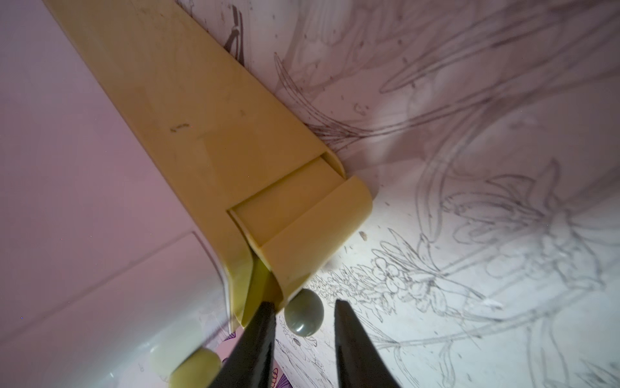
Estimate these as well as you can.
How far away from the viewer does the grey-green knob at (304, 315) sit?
14 centimeters.
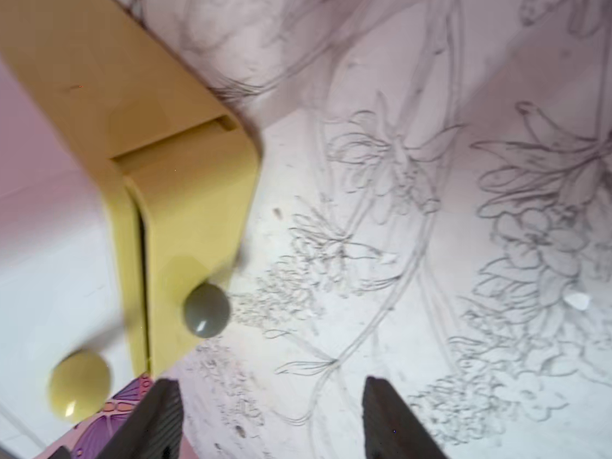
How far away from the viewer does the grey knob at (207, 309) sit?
21 centimeters.
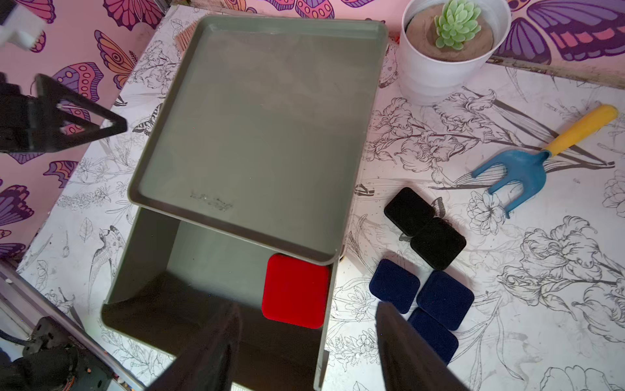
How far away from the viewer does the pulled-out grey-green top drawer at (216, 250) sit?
24 centimeters.
